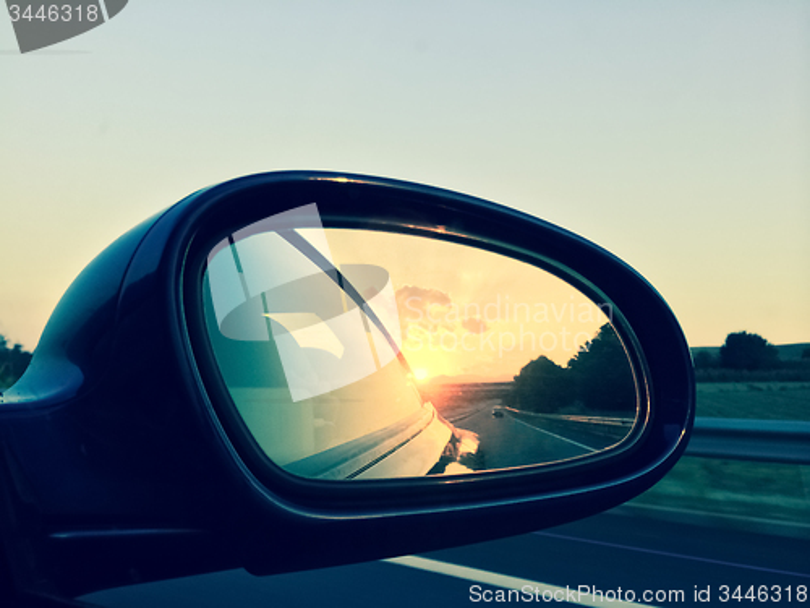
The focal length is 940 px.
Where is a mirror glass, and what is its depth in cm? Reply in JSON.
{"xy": [407, 354], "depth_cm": 34.7}
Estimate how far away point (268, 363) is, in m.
0.331
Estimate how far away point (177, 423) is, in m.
0.261
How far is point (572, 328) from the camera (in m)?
0.402
